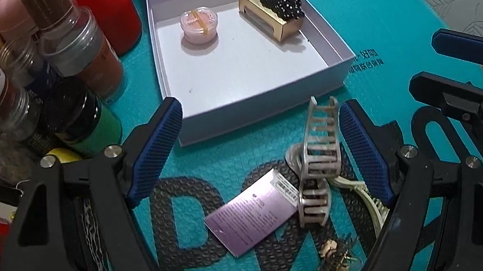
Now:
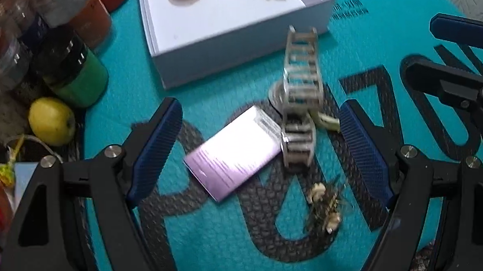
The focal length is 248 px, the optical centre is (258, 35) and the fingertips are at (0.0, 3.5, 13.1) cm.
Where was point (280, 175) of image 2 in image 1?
[295, 231]
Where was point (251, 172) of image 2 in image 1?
[268, 231]
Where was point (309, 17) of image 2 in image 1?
[327, 77]
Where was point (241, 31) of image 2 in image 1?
[260, 96]
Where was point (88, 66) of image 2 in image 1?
[102, 122]
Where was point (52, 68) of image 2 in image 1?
[65, 124]
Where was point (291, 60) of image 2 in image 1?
[311, 131]
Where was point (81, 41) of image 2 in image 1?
[94, 97]
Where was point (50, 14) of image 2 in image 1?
[59, 64]
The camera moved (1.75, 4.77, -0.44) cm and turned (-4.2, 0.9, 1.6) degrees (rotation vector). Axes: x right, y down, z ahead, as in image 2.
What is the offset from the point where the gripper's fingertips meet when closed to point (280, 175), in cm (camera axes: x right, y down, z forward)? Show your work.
In image 1: (295, 231)
Lens distortion: too large to triangulate
Depth by eye ≈ 20.2 cm
Right of the camera ≈ 2.1 cm
Down from the camera ≈ 13.0 cm
From the fingertips = (right, down, depth) − fingertips = (2.1, 13.0, 20.2) − (0.0, 3.5, 13.1) = (2.1, 9.5, 7.1) cm
Would the fingertips close on that exact spot? no
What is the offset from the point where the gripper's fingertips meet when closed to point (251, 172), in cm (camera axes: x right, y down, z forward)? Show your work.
In image 1: (268, 231)
Lens distortion: too large to triangulate
Depth by eye ≈ 19.0 cm
Right of the camera ≈ -0.6 cm
Down from the camera ≈ 11.8 cm
From the fingertips = (right, down, depth) − fingertips = (-0.6, 11.8, 19.0) − (0.0, 3.5, 13.1) = (-0.6, 8.3, 5.9) cm
Would the fingertips close on that exact spot? no
